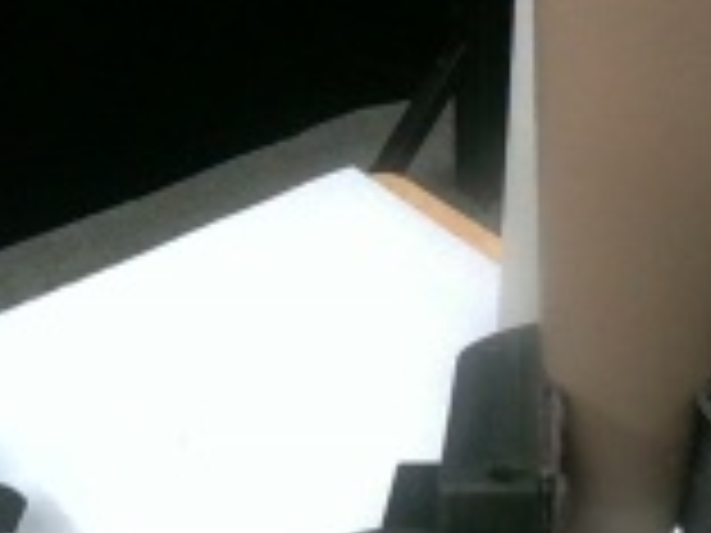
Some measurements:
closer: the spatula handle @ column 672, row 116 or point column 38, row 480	The spatula handle @ column 672, row 116.
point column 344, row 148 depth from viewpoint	183 cm.
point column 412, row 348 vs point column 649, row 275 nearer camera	Point column 649, row 275.
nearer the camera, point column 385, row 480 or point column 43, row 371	Point column 385, row 480.
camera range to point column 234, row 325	59 cm.
